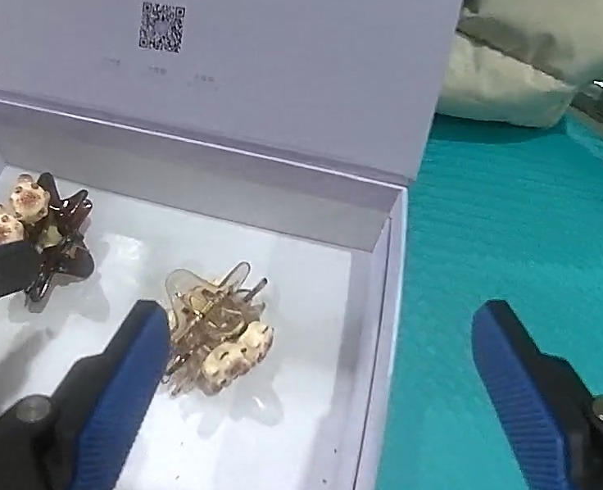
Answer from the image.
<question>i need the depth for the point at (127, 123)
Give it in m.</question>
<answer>I'd say 0.201 m.</answer>
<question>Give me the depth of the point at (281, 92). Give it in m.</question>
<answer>Maybe 0.184 m.</answer>
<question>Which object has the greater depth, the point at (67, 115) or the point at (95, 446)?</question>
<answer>The point at (67, 115) is the farther one.</answer>
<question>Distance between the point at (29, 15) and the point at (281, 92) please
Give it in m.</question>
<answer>0.119 m</answer>
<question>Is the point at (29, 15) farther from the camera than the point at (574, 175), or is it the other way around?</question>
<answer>Farther: the point at (574, 175)</answer>
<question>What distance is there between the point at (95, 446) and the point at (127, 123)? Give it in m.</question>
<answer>approx 0.156 m</answer>
